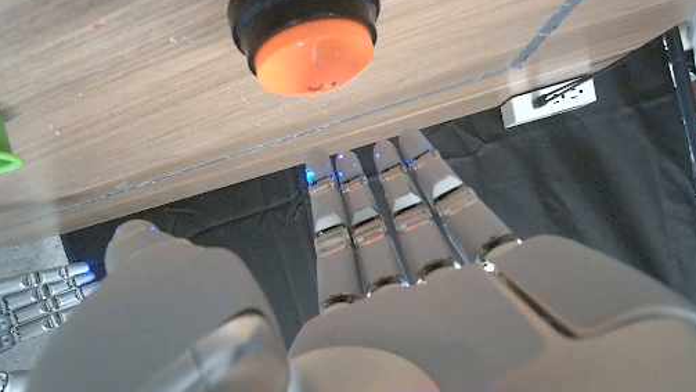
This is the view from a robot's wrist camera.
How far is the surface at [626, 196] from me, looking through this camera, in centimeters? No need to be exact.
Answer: Around 60 cm.
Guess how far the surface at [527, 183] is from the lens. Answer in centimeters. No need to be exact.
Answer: Depth: 64 cm.
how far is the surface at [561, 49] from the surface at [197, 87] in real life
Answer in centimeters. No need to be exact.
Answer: Somewhere around 42 cm.
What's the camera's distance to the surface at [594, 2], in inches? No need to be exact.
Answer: Close to 11 in.
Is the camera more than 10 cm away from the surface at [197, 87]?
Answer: yep
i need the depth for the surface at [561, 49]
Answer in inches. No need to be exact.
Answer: I'd estimate 16 in.
